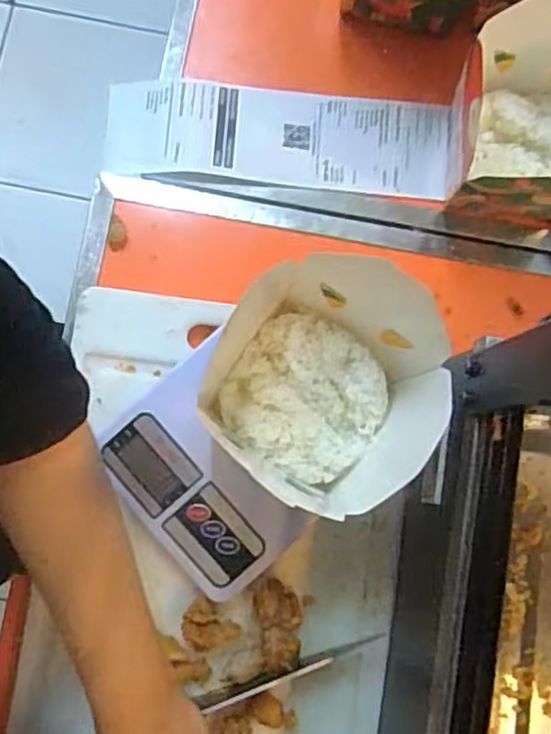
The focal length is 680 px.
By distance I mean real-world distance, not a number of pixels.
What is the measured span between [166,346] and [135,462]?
0.281 ft

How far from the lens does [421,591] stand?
0.468 meters

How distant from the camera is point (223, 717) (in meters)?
0.441

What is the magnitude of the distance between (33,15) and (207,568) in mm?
1457

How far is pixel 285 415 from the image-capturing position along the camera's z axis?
411mm

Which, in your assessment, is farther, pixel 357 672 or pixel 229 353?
pixel 357 672

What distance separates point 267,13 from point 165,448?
35.7 centimetres

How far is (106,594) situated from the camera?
1.142ft

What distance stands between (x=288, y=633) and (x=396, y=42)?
1.458ft

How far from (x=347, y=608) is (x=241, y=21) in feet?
1.489

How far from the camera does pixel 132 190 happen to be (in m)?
0.507

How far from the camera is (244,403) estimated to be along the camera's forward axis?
0.412 m

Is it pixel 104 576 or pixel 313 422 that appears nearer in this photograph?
pixel 104 576

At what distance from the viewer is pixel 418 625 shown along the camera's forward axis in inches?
18.18

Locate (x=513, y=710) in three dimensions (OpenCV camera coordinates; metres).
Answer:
(0.120, 0.175, 0.355)

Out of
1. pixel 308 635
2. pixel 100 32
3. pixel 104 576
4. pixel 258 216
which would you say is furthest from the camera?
pixel 100 32

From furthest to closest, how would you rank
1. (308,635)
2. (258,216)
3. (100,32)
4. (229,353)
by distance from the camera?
(100,32), (258,216), (308,635), (229,353)

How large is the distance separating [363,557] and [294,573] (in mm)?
50

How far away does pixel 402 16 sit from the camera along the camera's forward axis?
51.9 cm

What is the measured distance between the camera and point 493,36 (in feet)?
1.528

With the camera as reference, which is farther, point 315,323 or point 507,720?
point 315,323

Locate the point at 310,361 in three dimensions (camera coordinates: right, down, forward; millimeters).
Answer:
(20, -4, 417)

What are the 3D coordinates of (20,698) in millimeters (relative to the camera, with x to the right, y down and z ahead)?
(-170, 220, 448)
